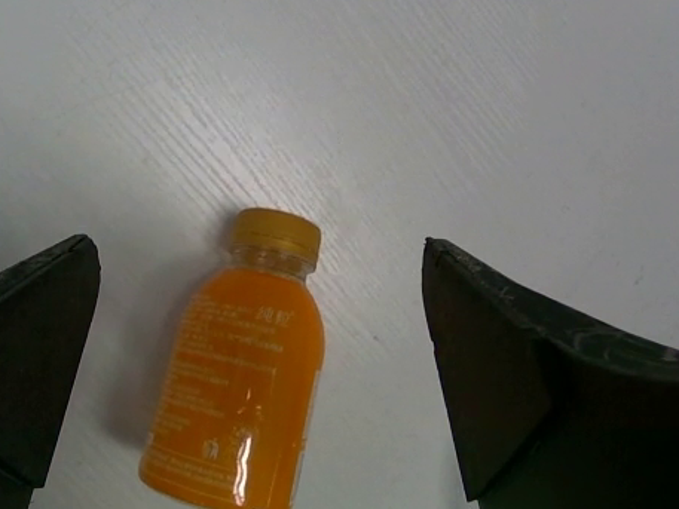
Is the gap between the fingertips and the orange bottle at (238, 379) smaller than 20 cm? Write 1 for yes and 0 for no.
1
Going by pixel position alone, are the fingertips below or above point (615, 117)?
below
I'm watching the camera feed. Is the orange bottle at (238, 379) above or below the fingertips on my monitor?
below
